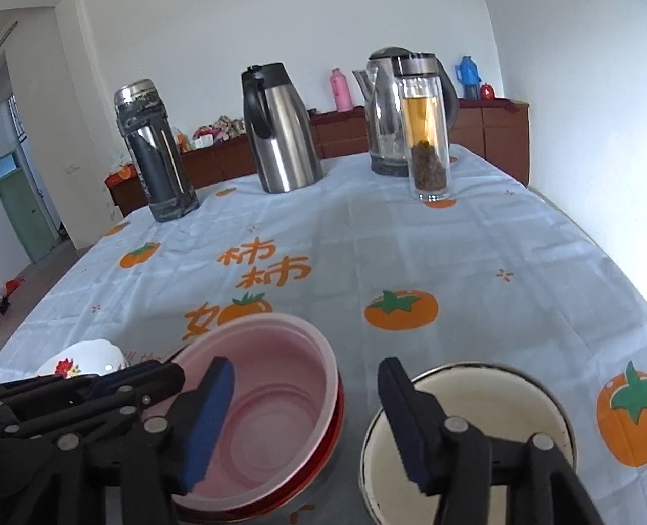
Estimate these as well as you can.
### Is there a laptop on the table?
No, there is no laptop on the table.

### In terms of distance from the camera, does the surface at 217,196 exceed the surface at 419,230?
yep

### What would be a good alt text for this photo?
Two black robot grippers reach over bowls on a patterned tablecloth, with metal flasks and jugs standing at the far end.

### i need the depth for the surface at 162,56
211.8 cm

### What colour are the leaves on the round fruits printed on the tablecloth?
The leaves are green.

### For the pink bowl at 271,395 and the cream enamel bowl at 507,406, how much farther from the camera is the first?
4.6 cm

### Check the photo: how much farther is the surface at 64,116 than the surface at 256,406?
216.1 cm

